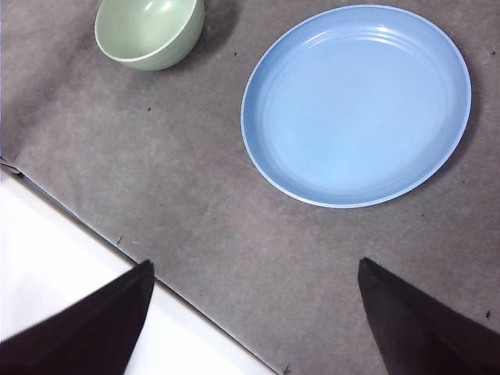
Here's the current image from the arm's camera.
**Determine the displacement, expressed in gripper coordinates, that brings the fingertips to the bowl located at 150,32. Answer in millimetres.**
left: 137 millimetres, then up: 92 millimetres, then forward: 394 millimetres

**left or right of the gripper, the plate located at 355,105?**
right

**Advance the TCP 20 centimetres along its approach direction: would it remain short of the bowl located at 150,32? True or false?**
true

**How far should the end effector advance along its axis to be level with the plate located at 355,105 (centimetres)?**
approx. 24 centimetres

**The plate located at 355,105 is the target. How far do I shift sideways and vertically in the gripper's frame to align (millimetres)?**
right: 94 millimetres, then up: 22 millimetres

